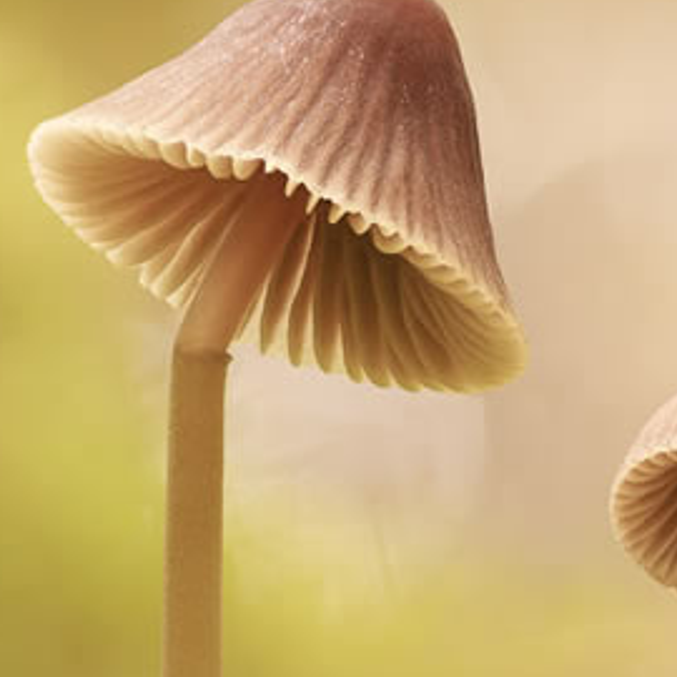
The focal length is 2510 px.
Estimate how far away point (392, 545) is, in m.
0.107
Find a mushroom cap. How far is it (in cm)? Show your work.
Position in the image: (334, 149)
Endpoints: (116, 91), (520, 334)
Apparent size = √((520 − 116)² + (334 − 91)²) = 471 px
Real size ≈ 1.5 cm
Depth = focal length × real size ÷ apparent size = 2510 × 1.5 ÷ 471 = 8.0 cm
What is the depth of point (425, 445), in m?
0.112
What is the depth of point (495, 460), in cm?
11.1
